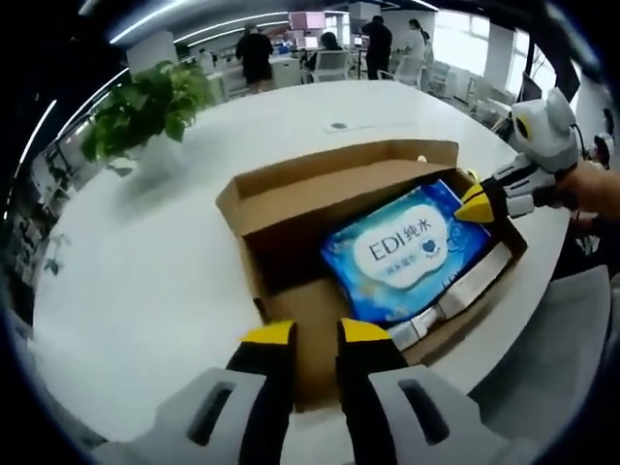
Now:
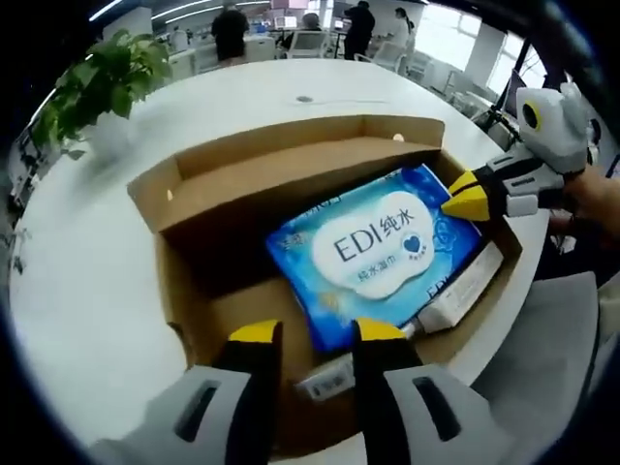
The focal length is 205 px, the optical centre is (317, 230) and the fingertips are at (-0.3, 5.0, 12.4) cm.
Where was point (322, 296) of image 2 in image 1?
[361, 286]
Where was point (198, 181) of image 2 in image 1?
[258, 200]
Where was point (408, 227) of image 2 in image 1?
[426, 233]
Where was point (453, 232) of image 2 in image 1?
[465, 235]
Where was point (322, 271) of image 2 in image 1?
[360, 268]
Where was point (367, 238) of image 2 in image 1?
[394, 243]
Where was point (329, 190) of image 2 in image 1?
[365, 207]
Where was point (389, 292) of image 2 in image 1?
[411, 283]
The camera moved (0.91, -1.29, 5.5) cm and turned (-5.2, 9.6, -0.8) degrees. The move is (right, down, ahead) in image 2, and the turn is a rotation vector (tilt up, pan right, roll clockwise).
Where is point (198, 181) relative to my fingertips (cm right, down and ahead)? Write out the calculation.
In image 1: (258, 200)
Lens distortion: too large to triangulate
Depth by eye ≈ 19.5 cm
Right of the camera ≈ -13.2 cm
Down from the camera ≈ -5.5 cm
Offset = (right, down, depth) - fingertips = (-13.2, -5.5, 19.5) - (-0.3, 5.0, 12.4) = (-12.9, -10.5, 7.1) cm
Between the fingers? no
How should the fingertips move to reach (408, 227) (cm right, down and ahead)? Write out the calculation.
In image 1: (426, 233)
Lens distortion: too large to triangulate
Depth by eye ≈ 16.1 cm
Right of the camera ≈ 7.7 cm
Down from the camera ≈ -0.3 cm
Offset = (right, down, depth) - fingertips = (7.7, -0.3, 16.1) - (-0.3, 5.0, 12.4) = (8.0, -5.3, 3.7) cm
Between the fingers? no
